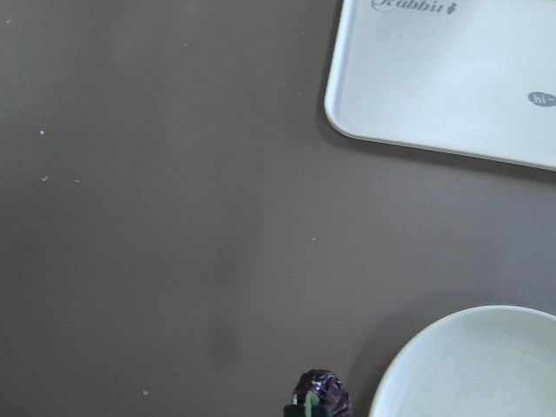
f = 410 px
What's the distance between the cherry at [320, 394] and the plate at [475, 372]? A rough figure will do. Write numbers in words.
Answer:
eighteen centimetres
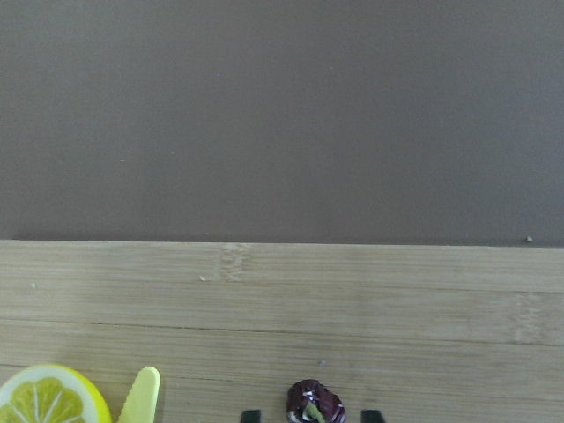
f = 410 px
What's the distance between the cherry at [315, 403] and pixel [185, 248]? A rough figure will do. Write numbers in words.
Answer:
nine centimetres
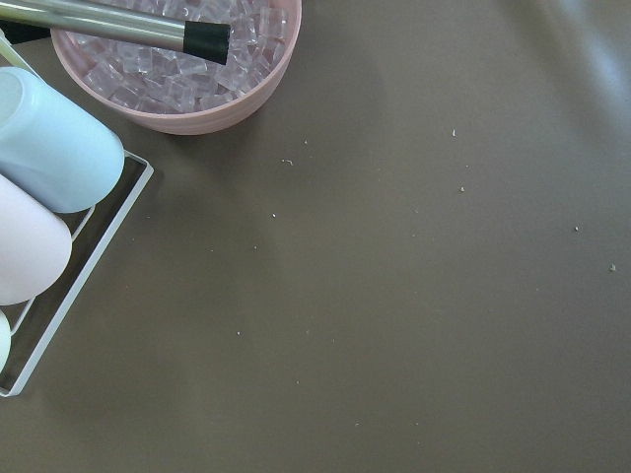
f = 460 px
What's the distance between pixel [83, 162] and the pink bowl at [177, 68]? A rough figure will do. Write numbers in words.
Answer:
fourteen centimetres
